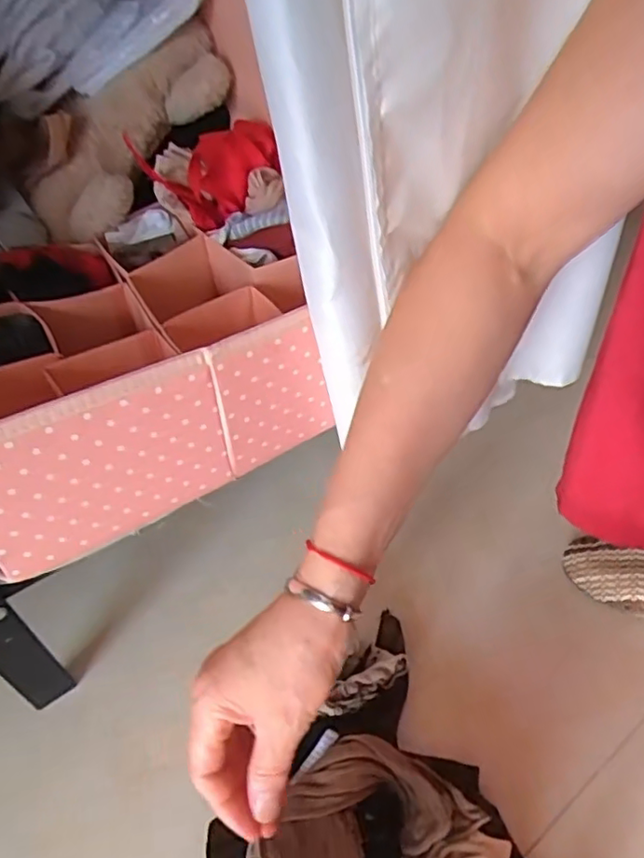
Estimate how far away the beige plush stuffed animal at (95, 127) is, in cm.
48.4
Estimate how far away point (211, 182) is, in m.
0.450
